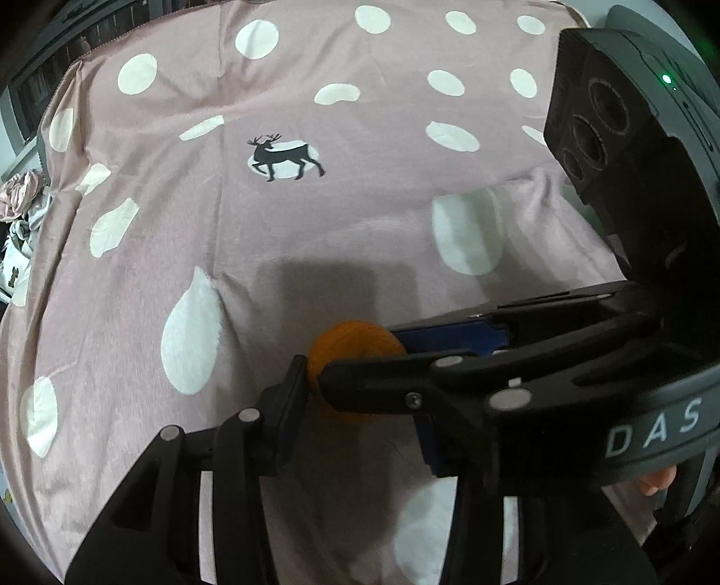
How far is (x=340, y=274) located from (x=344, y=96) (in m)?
0.321

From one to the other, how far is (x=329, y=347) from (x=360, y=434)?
0.159ft

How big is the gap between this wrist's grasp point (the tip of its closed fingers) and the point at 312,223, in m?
0.092

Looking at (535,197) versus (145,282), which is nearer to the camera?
(145,282)

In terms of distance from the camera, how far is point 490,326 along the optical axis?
0.358 ft

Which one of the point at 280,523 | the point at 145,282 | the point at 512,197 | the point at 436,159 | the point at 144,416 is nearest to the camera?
the point at 280,523

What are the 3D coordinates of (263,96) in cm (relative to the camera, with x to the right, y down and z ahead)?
(-14.6, -29.6, 31.4)

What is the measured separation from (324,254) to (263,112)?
298 millimetres

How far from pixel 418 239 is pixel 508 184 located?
0.349 feet

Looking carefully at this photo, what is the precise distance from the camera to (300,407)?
9.1cm

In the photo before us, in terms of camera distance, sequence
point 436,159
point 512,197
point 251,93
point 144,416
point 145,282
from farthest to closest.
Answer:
point 251,93, point 436,159, point 512,197, point 145,282, point 144,416

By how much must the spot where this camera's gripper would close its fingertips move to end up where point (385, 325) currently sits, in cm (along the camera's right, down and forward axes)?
(1.4, -1.8, 1.9)

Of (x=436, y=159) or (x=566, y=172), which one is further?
(x=436, y=159)

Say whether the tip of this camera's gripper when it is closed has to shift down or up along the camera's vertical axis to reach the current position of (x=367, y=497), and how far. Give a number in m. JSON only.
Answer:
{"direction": "down", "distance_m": 0.059}

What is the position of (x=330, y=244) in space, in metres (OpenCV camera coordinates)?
(-0.016, -0.027, 0.146)

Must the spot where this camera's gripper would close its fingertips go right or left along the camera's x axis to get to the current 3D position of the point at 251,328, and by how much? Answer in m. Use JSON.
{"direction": "left", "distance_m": 0.052}

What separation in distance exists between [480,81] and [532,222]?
1.296 ft

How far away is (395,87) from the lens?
0.334m

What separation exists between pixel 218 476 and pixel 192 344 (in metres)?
0.107

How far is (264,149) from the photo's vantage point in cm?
24.2

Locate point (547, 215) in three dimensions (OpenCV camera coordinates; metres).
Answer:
(0.154, -0.066, 0.184)

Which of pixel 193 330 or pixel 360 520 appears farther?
pixel 193 330

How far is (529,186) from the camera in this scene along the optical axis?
0.191 metres

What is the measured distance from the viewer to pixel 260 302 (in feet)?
0.434

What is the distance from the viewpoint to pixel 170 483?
0.042 meters

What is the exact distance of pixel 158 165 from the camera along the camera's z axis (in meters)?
0.224

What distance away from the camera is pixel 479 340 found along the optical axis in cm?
11.1
